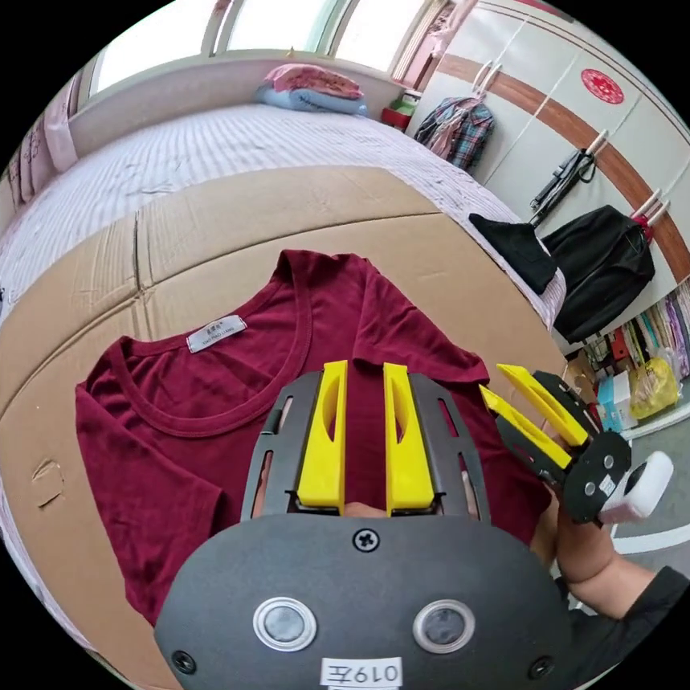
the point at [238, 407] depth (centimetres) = 31
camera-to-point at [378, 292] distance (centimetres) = 45
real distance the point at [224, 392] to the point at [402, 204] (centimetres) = 82
